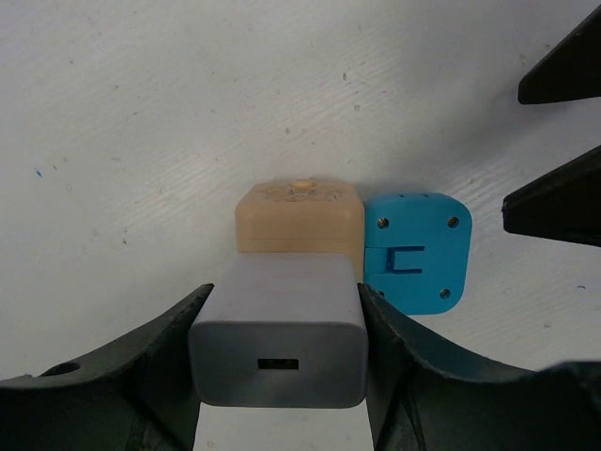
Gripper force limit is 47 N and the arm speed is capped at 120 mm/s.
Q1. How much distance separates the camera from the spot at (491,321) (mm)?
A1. 228

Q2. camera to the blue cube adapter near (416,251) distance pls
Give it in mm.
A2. 189

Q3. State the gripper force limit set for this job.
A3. The gripper force limit is 47 N.

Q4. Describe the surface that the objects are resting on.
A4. A pale, speckled, scuffed flat surface

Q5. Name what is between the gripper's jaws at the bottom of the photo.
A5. A light grey block with a dark slot

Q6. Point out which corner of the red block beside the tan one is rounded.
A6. The block beside the tan one is blue, not red.

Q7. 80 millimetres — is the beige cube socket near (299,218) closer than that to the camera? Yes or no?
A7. No.

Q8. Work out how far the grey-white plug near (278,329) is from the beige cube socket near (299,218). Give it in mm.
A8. 60

